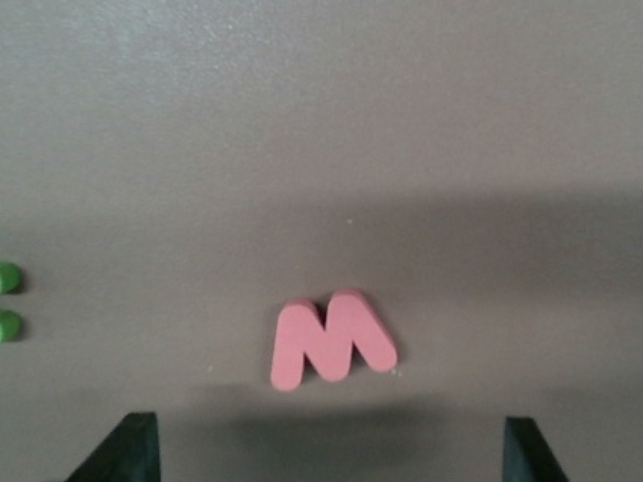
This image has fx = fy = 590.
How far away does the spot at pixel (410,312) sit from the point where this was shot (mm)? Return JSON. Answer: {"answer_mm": 168}
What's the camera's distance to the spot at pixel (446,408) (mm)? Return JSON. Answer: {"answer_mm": 172}
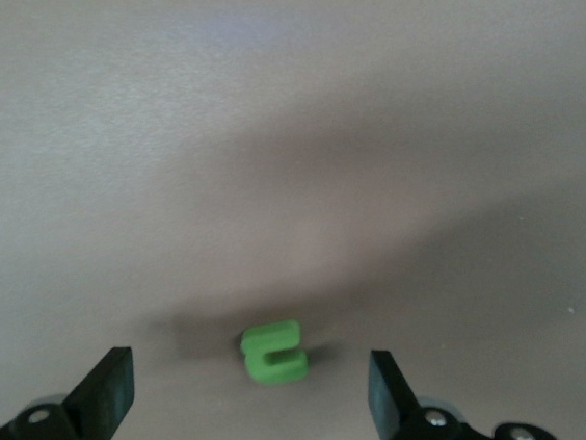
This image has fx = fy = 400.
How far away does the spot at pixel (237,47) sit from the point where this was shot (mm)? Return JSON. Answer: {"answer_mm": 145}
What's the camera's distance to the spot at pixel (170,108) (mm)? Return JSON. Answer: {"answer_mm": 150}
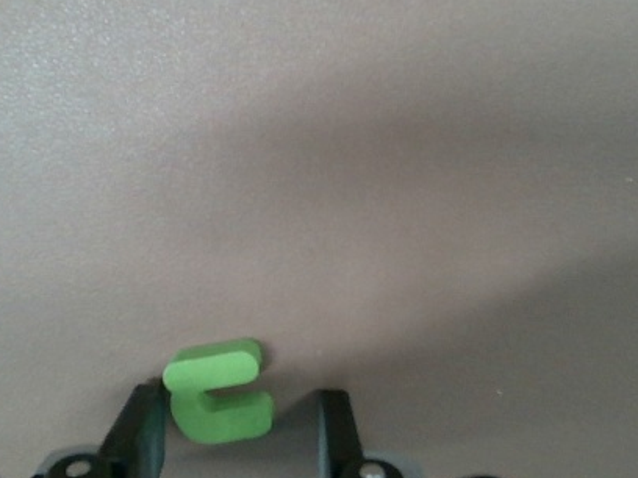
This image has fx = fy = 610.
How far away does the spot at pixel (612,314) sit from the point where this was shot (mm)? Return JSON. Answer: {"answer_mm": 153}
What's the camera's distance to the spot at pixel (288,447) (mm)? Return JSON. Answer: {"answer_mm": 163}
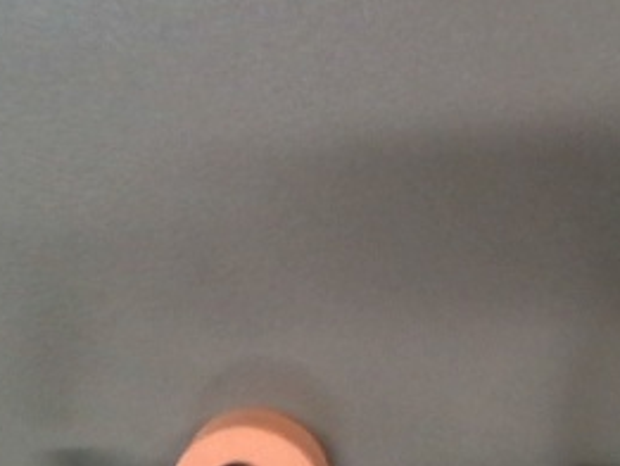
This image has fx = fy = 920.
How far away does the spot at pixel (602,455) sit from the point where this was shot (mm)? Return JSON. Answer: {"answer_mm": 152}
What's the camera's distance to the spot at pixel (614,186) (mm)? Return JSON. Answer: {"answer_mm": 141}
